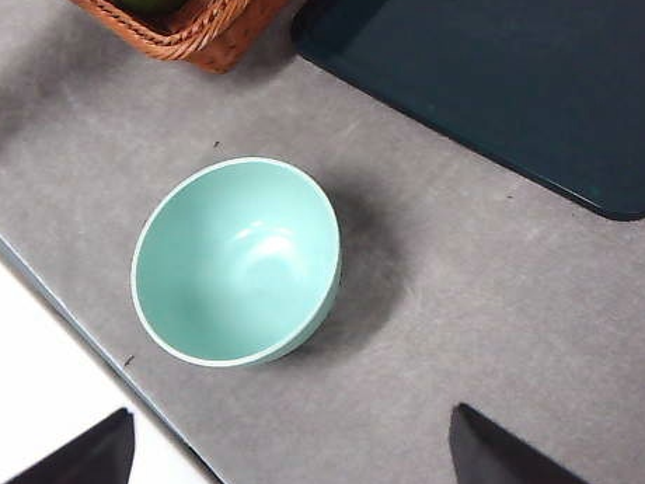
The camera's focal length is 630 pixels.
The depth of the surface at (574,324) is 33 centimetres.
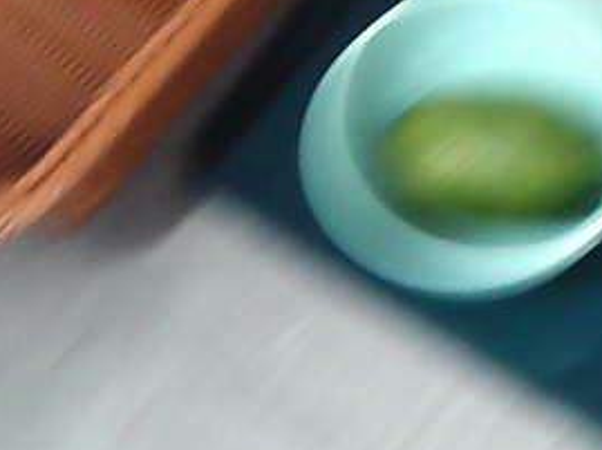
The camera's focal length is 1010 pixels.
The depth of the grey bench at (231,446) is 39 centimetres.
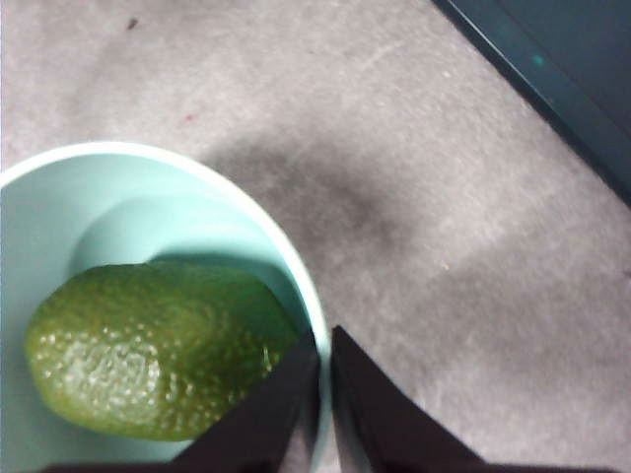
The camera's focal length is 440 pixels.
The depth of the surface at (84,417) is 13 centimetres.
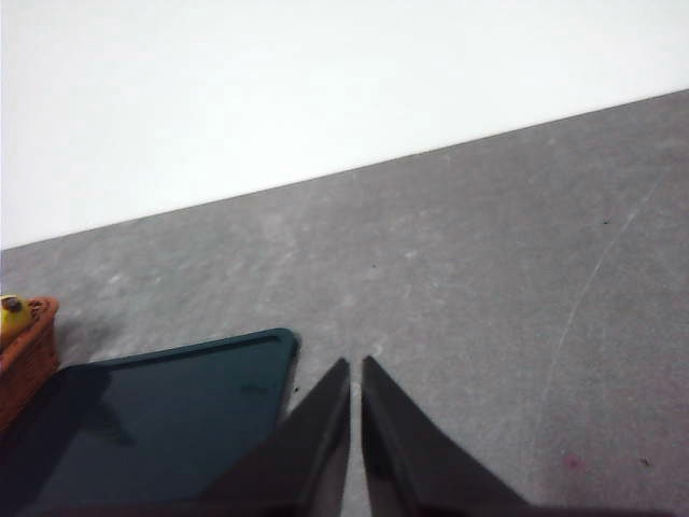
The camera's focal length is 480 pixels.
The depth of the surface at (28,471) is 40 centimetres.
